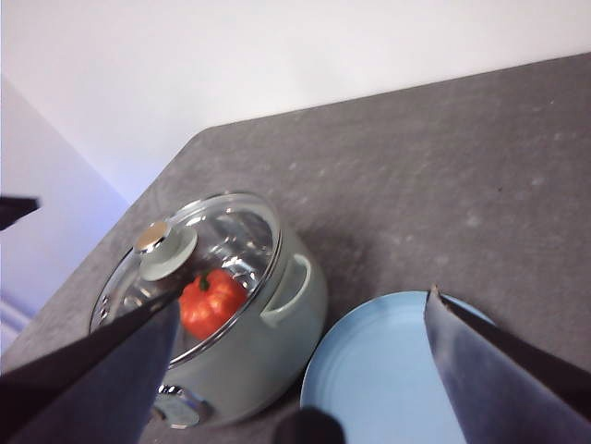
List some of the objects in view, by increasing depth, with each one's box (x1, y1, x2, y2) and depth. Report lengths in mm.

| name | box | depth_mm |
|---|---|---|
| red pepper | [179, 268, 247, 339] | 448 |
| glass pot lid | [90, 192, 281, 364] | 525 |

